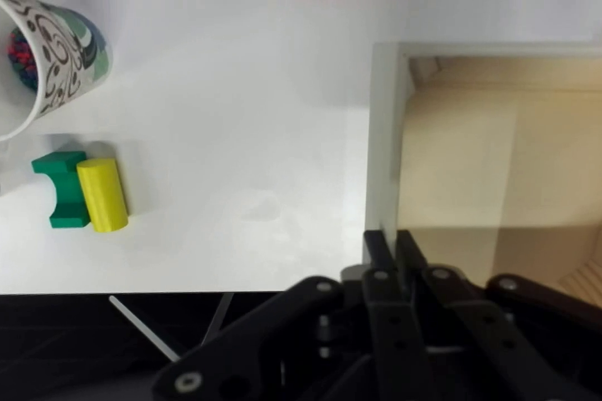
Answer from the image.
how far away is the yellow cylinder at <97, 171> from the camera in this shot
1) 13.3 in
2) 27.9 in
1)
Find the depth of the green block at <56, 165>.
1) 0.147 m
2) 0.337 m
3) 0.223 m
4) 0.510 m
2)
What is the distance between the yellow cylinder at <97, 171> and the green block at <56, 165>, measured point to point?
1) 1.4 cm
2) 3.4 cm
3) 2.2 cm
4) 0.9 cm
2)
